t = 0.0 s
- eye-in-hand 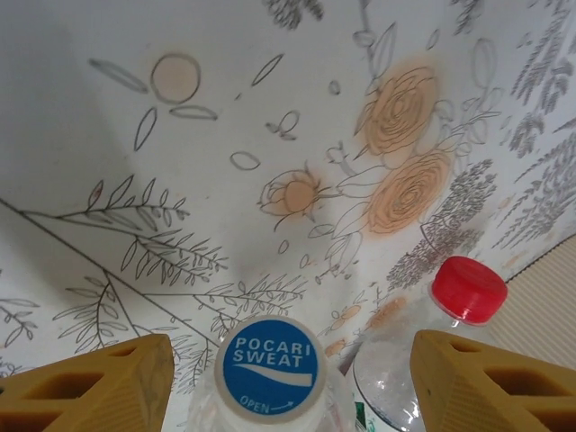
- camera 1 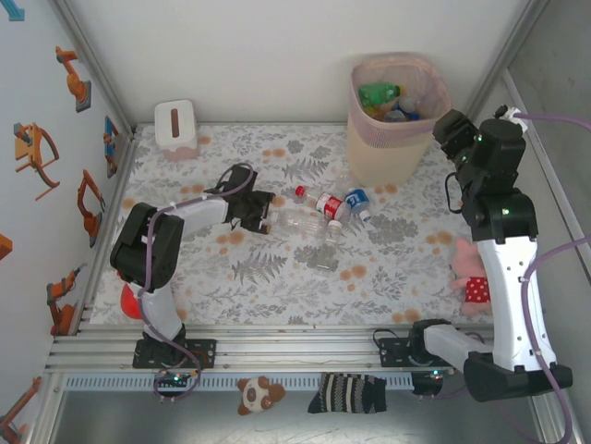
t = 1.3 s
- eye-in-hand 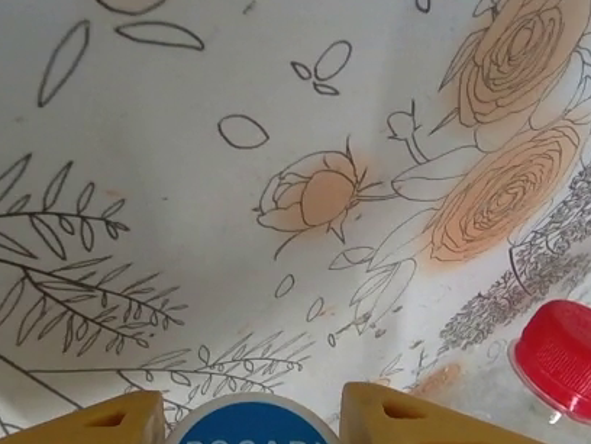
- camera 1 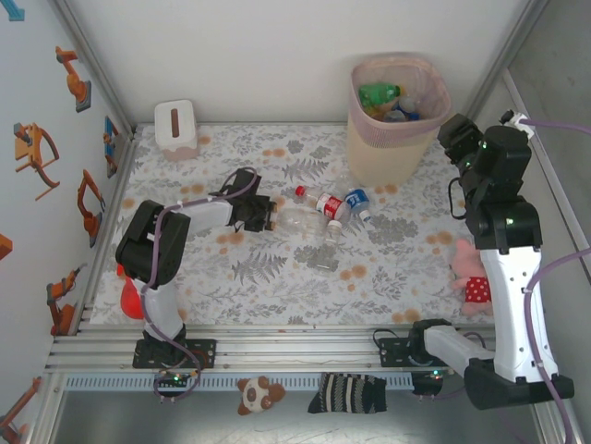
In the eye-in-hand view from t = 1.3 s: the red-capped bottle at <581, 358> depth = 16.2 cm
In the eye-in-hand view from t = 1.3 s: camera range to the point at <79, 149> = 5.9 cm
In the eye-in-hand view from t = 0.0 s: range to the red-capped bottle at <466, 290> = 16.5 cm
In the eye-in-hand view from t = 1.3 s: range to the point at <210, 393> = 11.9 cm
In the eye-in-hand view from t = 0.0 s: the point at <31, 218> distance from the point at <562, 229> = 37.3 cm
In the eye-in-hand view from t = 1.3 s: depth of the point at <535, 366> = 17.0 cm
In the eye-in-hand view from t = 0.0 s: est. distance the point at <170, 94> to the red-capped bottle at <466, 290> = 15.6 cm
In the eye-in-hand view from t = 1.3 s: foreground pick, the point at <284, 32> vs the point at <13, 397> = The point at <284, 32>
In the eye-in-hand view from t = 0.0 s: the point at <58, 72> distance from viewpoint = 5.5 cm
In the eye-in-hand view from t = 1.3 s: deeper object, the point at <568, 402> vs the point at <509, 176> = The point at <568, 402>
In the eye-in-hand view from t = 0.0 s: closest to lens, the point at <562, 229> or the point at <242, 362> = The point at <242, 362>
